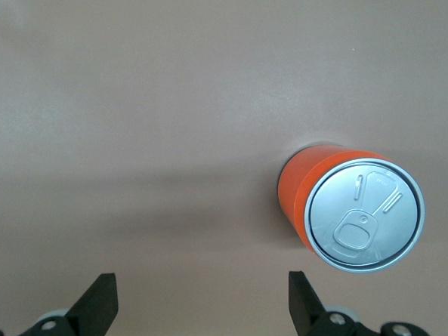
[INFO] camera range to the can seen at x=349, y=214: 405 millimeters
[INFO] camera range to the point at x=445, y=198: 592 millimeters
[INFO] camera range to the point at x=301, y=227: 430 millimeters
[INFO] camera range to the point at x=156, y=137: 607 millimeters
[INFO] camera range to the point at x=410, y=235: 405 millimeters
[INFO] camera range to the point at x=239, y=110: 591 millimeters
